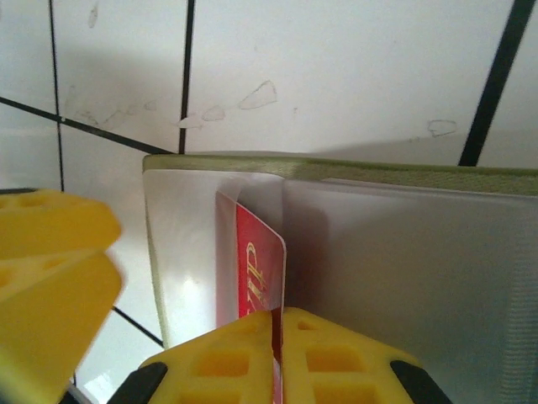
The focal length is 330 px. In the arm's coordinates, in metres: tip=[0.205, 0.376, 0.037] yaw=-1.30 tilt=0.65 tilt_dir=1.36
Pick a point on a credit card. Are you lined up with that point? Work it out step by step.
Credit card: pixel (256, 253)
Going straight down, the gripper lands at: (310, 300)
Error right in the image: about -0.013 m
Error up in the image: about 0.017 m
Image right, in the arm's axes = (cos(yaw), sin(yaw)) = (cos(-1.30), sin(-1.30)) = (0.267, -0.964)
Image up, in the arm's axes = (-sin(yaw), cos(yaw)) = (0.964, 0.267)
Move = error right * image right + error up * image up = -0.013 * (0.267, -0.964) + 0.017 * (0.964, 0.267) = (0.013, 0.017) m
Goal = tip + move = (0.205, 0.376) + (0.013, 0.017) = (0.218, 0.393) m
Length of the move = sqrt(0.013^2 + 0.017^2) = 0.021 m
Lined up (within 0.02 m)? 0.021 >= 0.02, so no
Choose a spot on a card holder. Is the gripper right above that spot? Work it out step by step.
Card holder: pixel (403, 244)
Going straight down, the gripper lands at: (310, 300)
Error right in the image: about 0.028 m
Error up in the image: about 0.023 m
Image right, in the arm's axes = (cos(yaw), sin(yaw)) = (cos(-1.30), sin(-1.30)) = (0.267, -0.964)
Image up, in the arm's axes = (-sin(yaw), cos(yaw)) = (0.964, 0.267)
Move = error right * image right + error up * image up = 0.028 * (0.267, -0.964) + 0.023 * (0.964, 0.267) = (0.030, -0.021) m
Goal = tip + move = (0.205, 0.376) + (0.030, -0.021) = (0.235, 0.355) m
Length of the move = sqrt(0.030^2 + (-0.021)^2) = 0.037 m
Lined up (within 0.02 m)? 0.037 >= 0.02, so no
